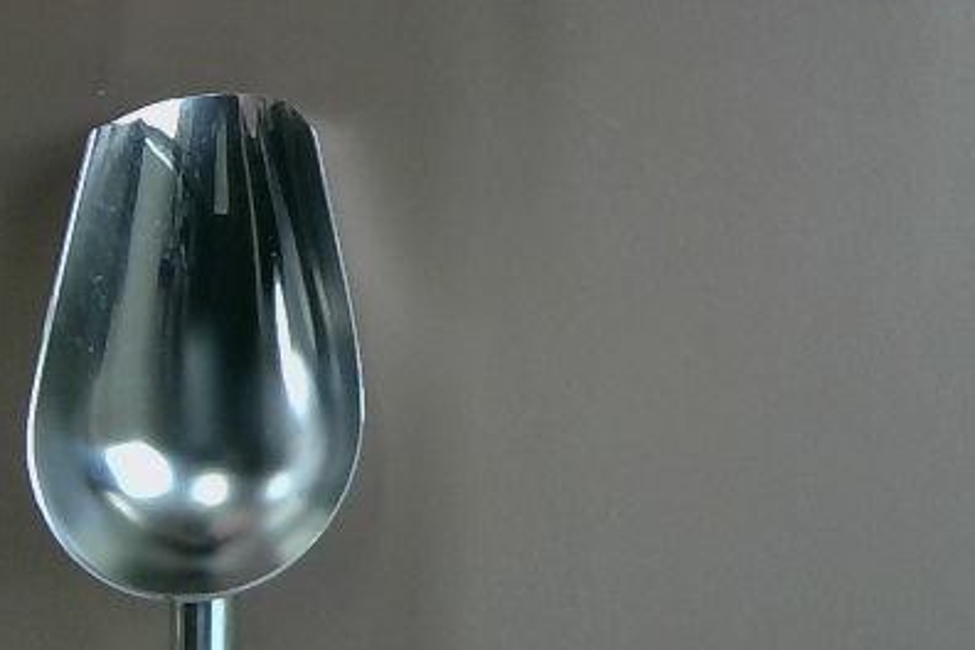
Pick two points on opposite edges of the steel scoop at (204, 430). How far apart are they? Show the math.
Actual span: about 9.6 cm
Edges: (29, 401), (357, 456)
Span in pixels = sqrt((357 - 29)^2 + (456 - 401)^2) = 333 px
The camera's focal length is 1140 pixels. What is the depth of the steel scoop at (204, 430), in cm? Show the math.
Depth = focal length * actual span / span in pixels = 1140 * 9.6 / 333 = 32.9 cm
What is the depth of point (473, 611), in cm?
36.0
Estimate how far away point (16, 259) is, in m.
0.36
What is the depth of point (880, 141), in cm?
35.4
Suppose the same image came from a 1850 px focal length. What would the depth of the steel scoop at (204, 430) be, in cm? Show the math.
Depth = focal length * actual span / span in pixels = 1850 * 9.6 / 333 = 53.3 cm
